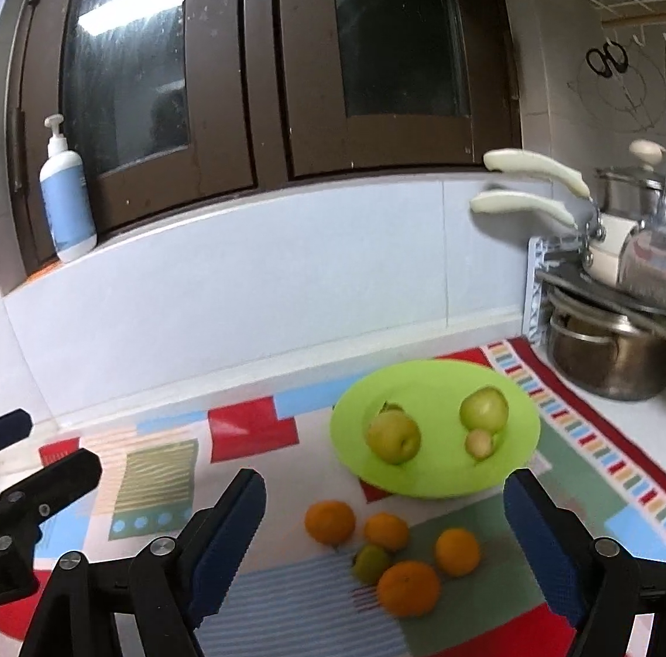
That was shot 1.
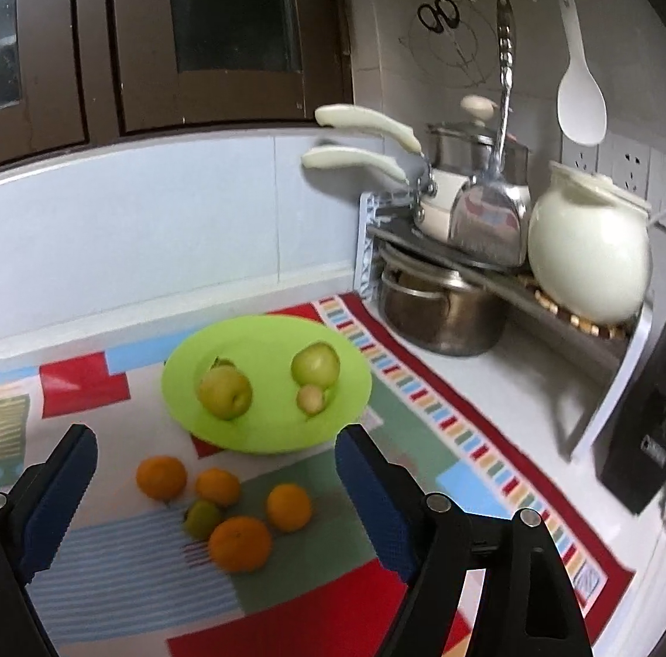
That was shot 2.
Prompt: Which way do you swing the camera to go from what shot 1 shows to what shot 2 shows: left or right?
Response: Right

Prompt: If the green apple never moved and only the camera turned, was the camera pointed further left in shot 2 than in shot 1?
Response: No

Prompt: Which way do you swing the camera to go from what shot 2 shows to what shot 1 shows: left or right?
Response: Left

